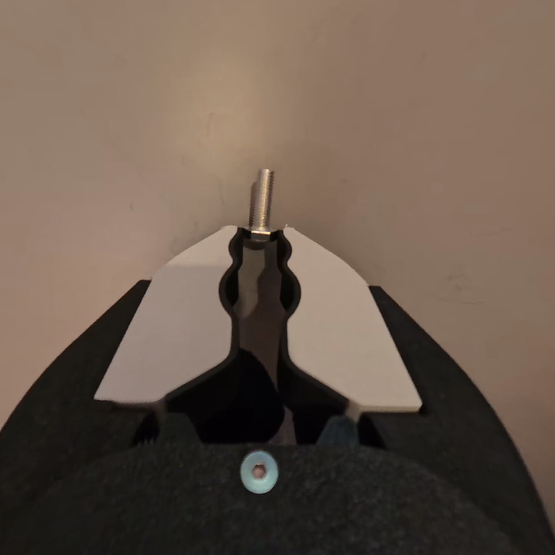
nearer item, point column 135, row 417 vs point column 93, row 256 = point column 135, row 417
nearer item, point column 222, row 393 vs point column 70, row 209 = point column 222, row 393
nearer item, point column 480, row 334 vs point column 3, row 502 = point column 3, row 502
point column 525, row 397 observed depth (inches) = 7.7
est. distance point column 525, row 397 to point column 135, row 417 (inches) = 8.7
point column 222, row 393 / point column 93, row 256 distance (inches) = 3.8
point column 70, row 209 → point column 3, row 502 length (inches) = 4.4
